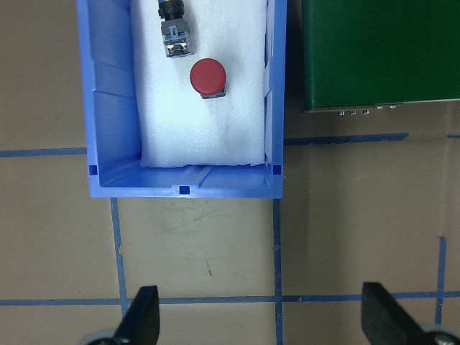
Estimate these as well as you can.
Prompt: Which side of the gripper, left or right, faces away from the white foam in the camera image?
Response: Right

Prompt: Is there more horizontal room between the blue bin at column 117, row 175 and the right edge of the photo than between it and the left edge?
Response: Yes

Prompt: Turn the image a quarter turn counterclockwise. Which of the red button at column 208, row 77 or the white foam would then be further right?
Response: The white foam

